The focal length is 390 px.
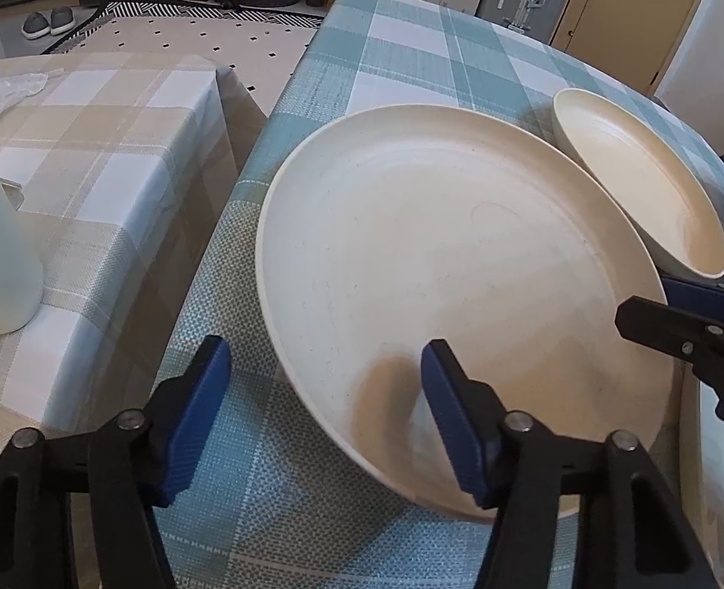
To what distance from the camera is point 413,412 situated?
0.142m

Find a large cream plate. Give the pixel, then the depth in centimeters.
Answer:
(461, 277), 18.6 centimeters

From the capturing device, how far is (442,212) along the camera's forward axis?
7.90 inches

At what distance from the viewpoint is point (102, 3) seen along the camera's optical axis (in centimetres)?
127.8

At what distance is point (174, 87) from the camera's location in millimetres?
384

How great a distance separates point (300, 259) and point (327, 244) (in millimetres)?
17

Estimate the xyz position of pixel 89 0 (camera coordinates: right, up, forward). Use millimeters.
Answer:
(-1491, 1586, 1237)

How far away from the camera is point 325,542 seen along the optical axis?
123 millimetres

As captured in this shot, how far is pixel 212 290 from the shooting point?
6.38 inches

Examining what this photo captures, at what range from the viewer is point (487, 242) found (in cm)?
20.0

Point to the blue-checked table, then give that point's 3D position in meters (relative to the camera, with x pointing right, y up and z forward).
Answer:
(398, 39), at (0.046, 0.268, 0.344)

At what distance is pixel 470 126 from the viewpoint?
0.218m

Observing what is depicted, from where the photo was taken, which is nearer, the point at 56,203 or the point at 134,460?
the point at 134,460

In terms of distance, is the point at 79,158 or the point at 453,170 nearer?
the point at 453,170

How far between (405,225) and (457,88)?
0.204 meters

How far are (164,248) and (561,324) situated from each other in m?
0.371

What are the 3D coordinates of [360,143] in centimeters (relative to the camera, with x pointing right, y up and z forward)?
(0.0, 8.0, 19.5)

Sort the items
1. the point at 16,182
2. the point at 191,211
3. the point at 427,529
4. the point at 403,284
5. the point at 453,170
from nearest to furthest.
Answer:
the point at 427,529
the point at 403,284
the point at 453,170
the point at 16,182
the point at 191,211
